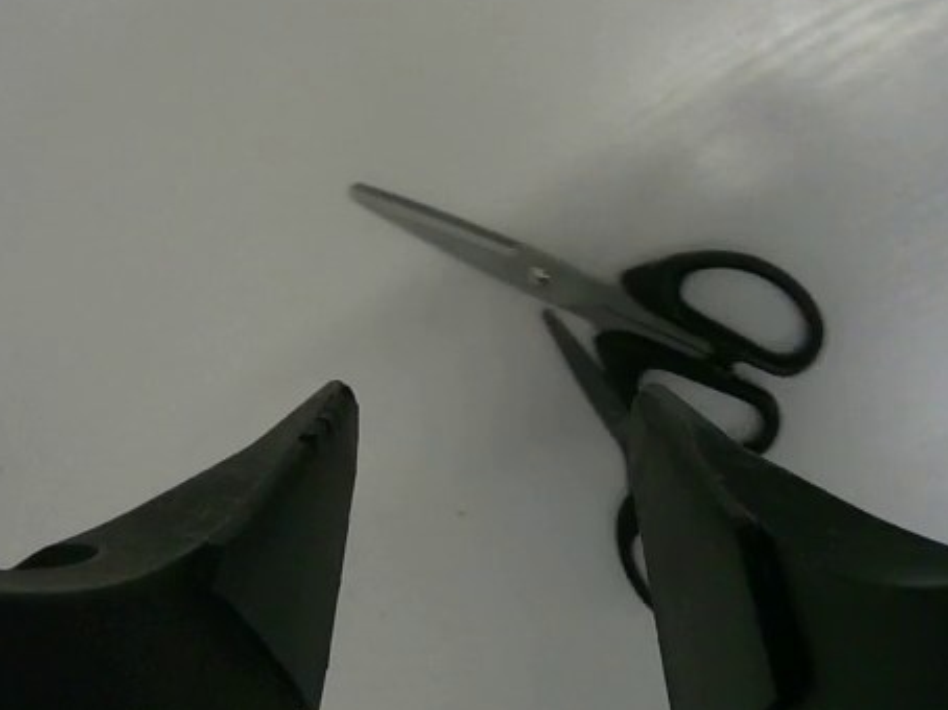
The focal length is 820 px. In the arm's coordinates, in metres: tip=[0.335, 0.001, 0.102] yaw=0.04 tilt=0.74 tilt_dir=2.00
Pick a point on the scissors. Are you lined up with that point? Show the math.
Scissors: pixel (644, 316)
Going straight down, the gripper lands at: (614, 292)
Gap right in the image ≈ 0.009 m
Gap up in the image ≈ -0.006 m
Image right, in the arm's axes = (cos(yaw), sin(yaw)) = (cos(0.04), sin(0.04)) = (0.999, 0.040)
Image up, in the arm's axes = (-sin(yaw), cos(yaw)) = (-0.040, 0.999)
Move = gap right · image right + gap up · image up = 0.009 · (0.999, 0.040) + (-0.006) · (-0.040, 0.999) = (0.009, -0.006) m
New position = tip + move = (0.335, 0.001) + (0.009, -0.006) = (0.344, -0.005) m
Length of the move = √(0.009² + (-0.006)²) = 0.011 m
Lined up (within 0.02 m)? 0.011 < 0.02, so yes
